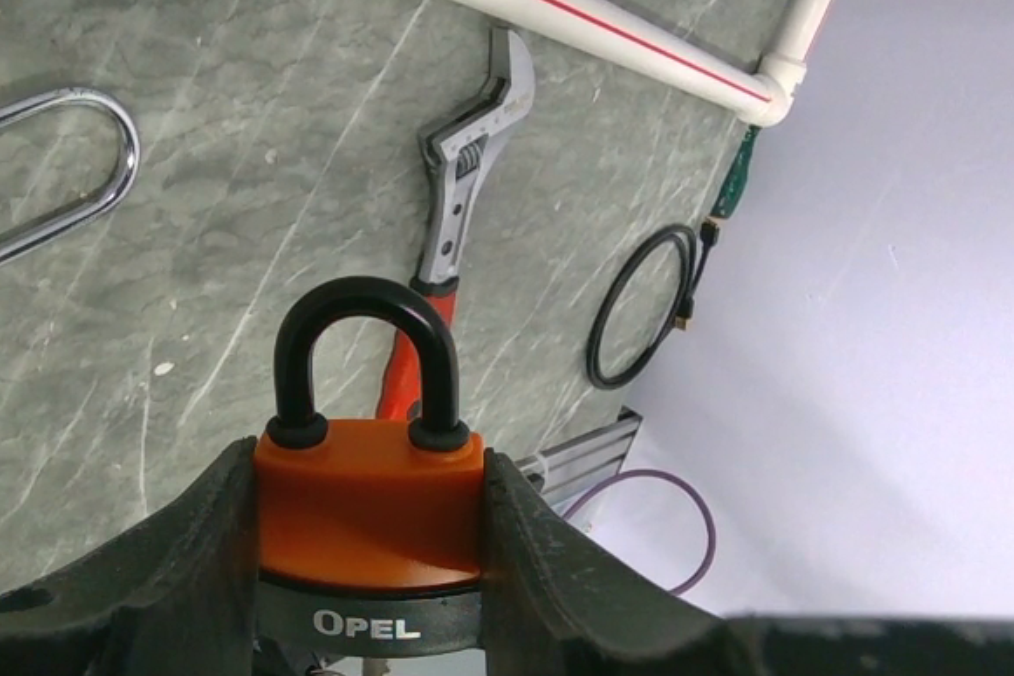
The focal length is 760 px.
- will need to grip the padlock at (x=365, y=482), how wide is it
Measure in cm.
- 4.0 cm
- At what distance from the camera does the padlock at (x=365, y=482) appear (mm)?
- 131 mm
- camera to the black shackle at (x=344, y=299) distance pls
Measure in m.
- 0.125 m
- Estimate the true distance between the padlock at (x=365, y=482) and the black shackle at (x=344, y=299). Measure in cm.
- 3.2 cm
